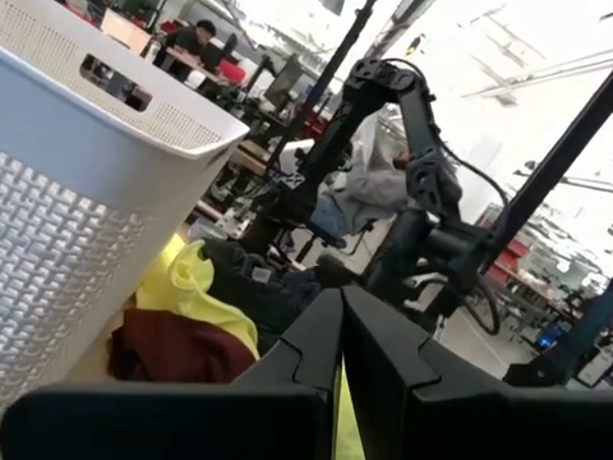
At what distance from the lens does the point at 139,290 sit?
418 millimetres

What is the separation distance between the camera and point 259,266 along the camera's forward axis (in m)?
0.536

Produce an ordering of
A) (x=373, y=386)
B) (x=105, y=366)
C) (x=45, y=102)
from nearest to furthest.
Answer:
(x=373, y=386) → (x=45, y=102) → (x=105, y=366)

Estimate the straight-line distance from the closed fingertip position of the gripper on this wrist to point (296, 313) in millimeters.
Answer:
420

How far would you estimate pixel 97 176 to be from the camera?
125 millimetres

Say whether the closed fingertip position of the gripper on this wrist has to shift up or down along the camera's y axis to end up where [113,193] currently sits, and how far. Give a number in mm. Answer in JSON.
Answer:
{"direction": "up", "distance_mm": 32}

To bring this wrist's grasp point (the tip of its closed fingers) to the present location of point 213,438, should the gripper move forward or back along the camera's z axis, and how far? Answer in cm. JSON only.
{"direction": "back", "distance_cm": 7.4}

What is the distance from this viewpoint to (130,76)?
1.482 ft

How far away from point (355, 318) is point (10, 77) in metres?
0.114

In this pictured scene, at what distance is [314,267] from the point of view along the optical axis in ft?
1.885

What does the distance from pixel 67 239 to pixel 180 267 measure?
296 millimetres

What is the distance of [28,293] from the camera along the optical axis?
13.8 cm

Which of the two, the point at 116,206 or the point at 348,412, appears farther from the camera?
the point at 348,412

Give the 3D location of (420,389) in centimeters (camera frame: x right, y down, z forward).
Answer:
(1.6, 2.2, 5.8)

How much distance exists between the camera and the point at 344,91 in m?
0.731

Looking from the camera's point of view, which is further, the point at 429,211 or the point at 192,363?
the point at 429,211

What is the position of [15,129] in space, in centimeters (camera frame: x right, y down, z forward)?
(-8.5, -2.9, 11.8)

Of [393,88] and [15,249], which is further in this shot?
[393,88]

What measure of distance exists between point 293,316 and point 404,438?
464 mm

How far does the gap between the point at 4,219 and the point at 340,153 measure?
2.117 ft

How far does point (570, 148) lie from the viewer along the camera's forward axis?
0.726 metres

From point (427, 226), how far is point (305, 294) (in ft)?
0.592

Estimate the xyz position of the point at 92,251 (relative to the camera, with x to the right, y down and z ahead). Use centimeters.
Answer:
(-7.3, 0.7, 13.8)

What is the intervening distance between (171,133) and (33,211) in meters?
0.355

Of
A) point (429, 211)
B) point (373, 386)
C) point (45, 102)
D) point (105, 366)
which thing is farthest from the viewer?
point (429, 211)

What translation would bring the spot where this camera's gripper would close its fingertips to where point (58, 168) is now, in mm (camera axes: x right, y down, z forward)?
(-83, -39, 13)

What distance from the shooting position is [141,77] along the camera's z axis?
0.454m
